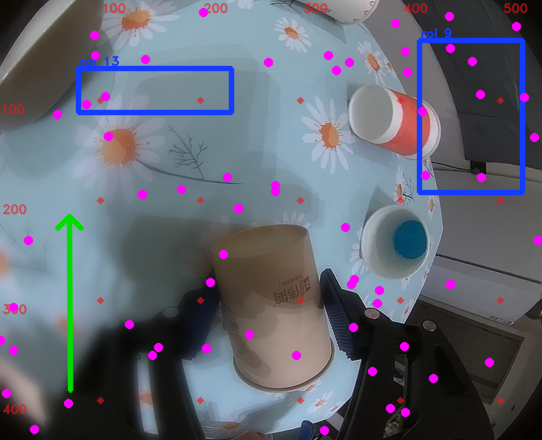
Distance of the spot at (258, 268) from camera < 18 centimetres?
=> Yes.
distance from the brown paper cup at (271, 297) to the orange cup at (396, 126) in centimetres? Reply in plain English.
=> The distance is about 16 centimetres.
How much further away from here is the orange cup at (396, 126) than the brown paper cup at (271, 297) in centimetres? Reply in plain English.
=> By about 5 centimetres.
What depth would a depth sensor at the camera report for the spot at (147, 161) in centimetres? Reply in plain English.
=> Depth: 10 centimetres.
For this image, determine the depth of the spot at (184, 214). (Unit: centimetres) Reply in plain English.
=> Maybe 12 centimetres.
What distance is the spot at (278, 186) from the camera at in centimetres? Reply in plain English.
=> I'd say 15 centimetres.
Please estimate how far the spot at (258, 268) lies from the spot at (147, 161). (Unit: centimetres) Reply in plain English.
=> It comes to 8 centimetres.
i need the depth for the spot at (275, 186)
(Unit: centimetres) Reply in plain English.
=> Approximately 14 centimetres.
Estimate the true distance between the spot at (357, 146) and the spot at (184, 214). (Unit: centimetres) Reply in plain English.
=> It's about 17 centimetres.
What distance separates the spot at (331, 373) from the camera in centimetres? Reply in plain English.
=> I'd estimate 25 centimetres.
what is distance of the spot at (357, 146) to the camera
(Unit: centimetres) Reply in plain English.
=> About 18 centimetres from the camera.
